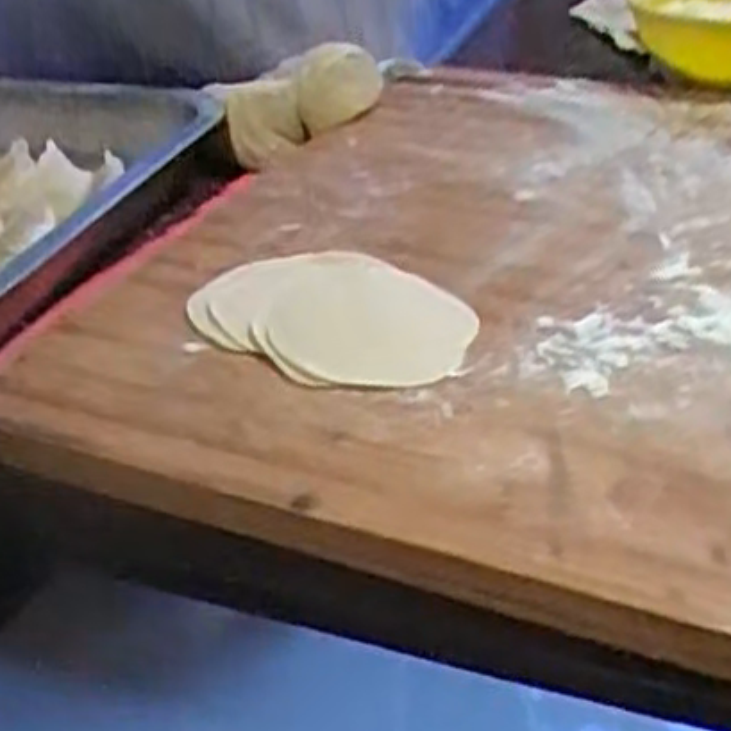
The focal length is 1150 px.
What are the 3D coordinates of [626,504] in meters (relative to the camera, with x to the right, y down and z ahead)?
(0.077, 0.041, 0.339)

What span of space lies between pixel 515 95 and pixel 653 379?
287 mm

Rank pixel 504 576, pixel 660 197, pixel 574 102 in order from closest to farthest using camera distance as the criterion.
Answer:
pixel 504 576
pixel 660 197
pixel 574 102

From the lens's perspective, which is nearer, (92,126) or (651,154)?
(651,154)

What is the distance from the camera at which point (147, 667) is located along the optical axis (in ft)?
5.247

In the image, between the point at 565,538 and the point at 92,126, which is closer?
the point at 565,538

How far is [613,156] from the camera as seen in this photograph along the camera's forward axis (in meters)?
0.562

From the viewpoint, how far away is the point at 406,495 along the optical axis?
1.130 feet

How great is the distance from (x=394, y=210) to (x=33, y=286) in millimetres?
166

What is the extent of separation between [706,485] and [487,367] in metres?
0.093

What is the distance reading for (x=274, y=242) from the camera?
0.516 m

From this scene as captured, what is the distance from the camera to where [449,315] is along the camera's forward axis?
0.427 meters

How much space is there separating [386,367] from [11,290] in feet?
0.517

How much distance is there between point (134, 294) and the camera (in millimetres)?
482

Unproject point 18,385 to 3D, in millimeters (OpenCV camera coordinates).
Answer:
(-129, 7, 429)

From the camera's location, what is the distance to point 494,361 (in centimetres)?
41.0

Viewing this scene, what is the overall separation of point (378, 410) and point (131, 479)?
0.085m

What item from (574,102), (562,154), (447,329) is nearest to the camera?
(447,329)

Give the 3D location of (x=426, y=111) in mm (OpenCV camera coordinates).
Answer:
(33, -138, 652)

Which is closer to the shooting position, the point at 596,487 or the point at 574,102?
the point at 596,487

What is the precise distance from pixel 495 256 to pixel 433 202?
65 mm

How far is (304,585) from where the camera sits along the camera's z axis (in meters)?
0.424

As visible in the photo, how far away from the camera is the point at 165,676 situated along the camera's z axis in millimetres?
1645
